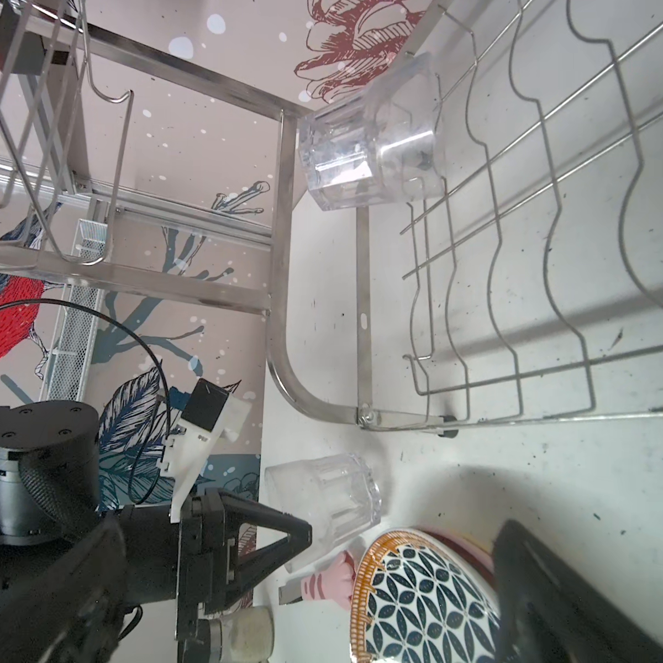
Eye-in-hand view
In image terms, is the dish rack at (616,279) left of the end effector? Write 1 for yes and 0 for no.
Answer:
0
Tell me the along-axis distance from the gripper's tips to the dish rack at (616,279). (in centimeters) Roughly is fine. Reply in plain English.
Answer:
The axial distance from the jaws to the dish rack at (616,279) is 12 centimeters.
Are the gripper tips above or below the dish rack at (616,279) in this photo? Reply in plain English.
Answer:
The gripper tips appear below the dish rack at (616,279) in the photo.
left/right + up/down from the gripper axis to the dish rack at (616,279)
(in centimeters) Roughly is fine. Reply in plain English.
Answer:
Aligning the claw with the dish rack at (616,279) in the gripper's own frame takes 16 centimeters right and 2 centimeters up.
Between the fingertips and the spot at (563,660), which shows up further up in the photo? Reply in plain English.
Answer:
In the photo, the fingertips appear further up.
